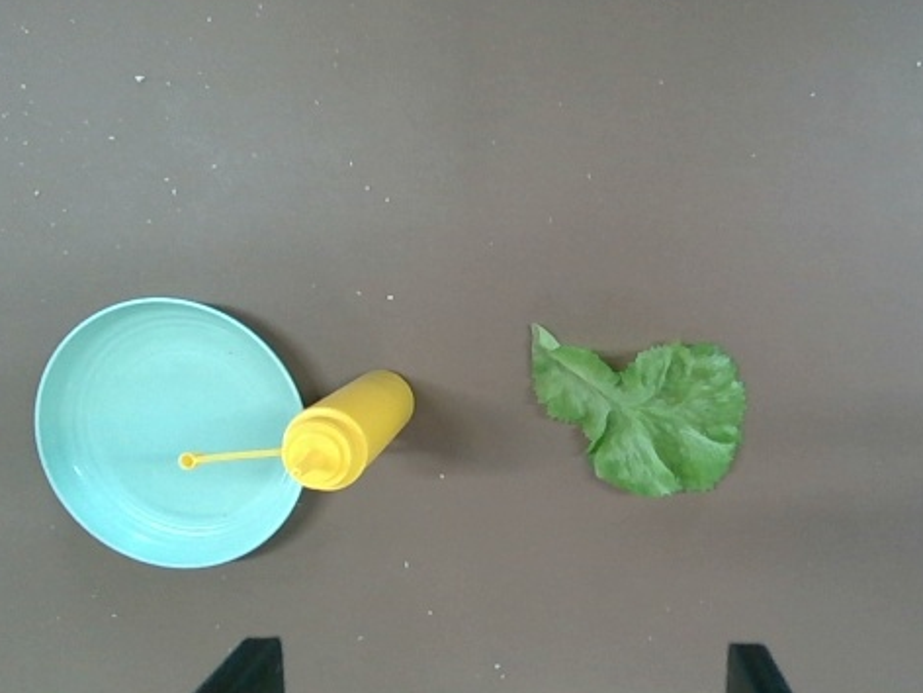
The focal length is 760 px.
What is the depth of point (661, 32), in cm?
50.6
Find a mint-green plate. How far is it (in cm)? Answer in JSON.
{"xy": [155, 380], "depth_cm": 55.0}
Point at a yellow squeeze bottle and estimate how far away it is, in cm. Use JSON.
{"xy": [343, 431], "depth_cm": 40.3}
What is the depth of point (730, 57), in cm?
50.8
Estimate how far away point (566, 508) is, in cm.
56.6
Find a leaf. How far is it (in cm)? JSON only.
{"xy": [663, 419], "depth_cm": 54.3}
